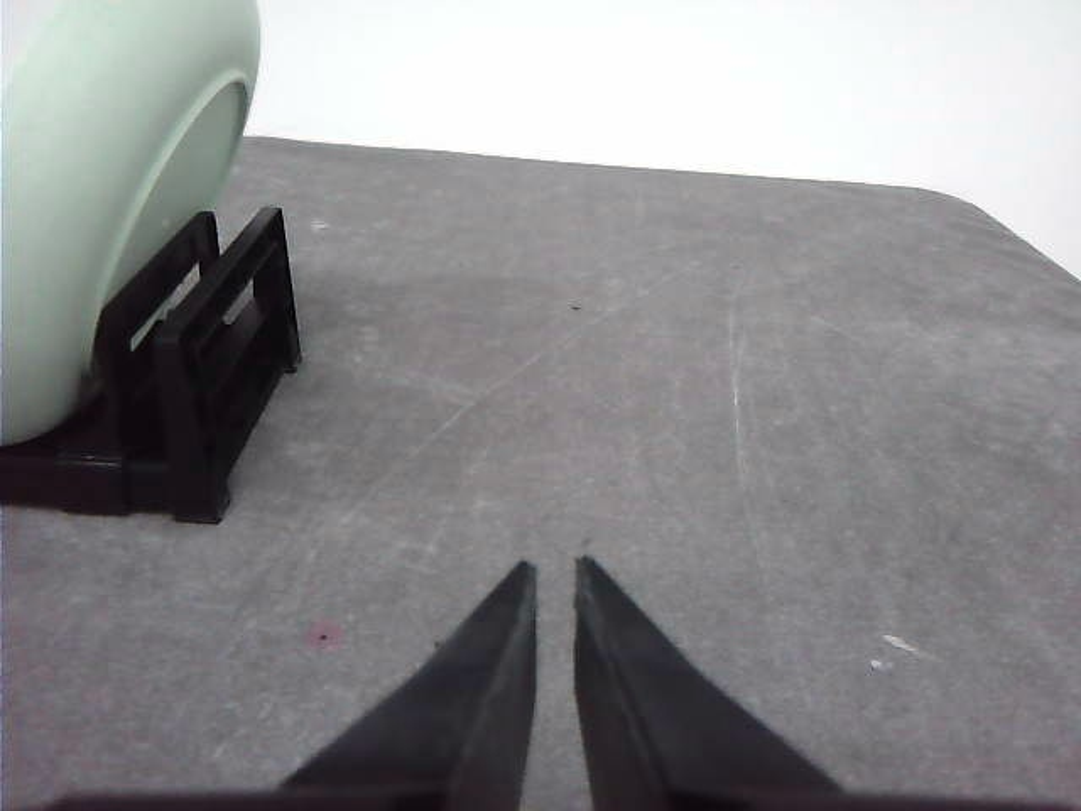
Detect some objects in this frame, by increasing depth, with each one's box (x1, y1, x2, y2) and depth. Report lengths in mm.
1. light green plate: [0, 0, 258, 444]; 210 mm
2. black rack: [0, 208, 301, 522]; 252 mm

